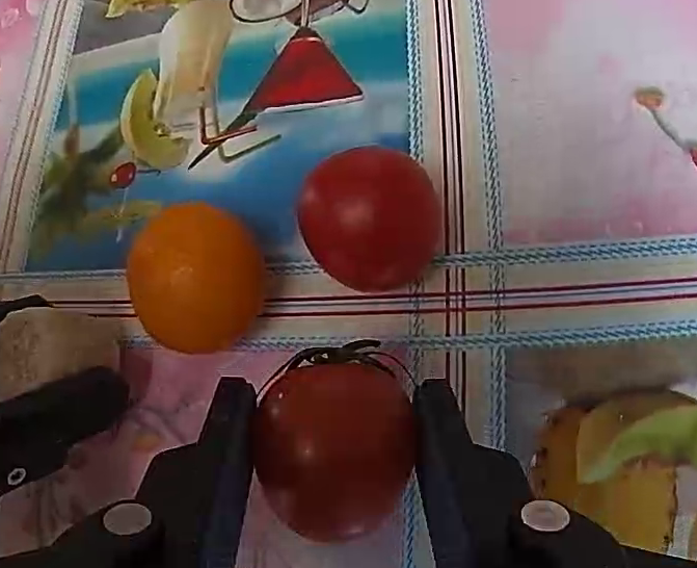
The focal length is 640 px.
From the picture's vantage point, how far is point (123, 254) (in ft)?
0.583

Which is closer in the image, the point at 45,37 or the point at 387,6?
the point at 387,6

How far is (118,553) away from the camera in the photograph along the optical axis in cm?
7.3

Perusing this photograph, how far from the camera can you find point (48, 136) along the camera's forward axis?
0.199m

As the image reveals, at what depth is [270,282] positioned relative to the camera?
16.3 centimetres

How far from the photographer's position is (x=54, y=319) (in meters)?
0.147

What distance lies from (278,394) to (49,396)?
0.058 metres

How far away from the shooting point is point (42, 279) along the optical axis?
0.602 ft

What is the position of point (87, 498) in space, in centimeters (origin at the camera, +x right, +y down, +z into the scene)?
(-7.1, 6.1, 16.0)

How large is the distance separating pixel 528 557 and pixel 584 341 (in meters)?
0.074

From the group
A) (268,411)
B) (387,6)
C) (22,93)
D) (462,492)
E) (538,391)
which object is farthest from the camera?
(22,93)

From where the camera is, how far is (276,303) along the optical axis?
16.1cm

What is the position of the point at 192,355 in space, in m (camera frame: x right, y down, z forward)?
(-0.040, 0.019, 0.163)

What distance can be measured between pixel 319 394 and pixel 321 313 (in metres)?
0.048

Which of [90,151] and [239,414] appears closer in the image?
[239,414]

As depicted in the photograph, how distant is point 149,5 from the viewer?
202 mm

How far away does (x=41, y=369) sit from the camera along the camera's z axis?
0.465 feet

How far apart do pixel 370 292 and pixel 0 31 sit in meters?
0.197

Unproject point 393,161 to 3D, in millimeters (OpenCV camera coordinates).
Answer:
(10, -26, 137)

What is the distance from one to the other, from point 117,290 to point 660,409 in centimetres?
14.6

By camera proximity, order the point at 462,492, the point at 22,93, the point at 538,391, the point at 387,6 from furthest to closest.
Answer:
the point at 22,93 > the point at 387,6 > the point at 538,391 > the point at 462,492

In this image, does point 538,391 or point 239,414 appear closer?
point 239,414

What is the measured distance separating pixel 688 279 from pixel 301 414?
95mm
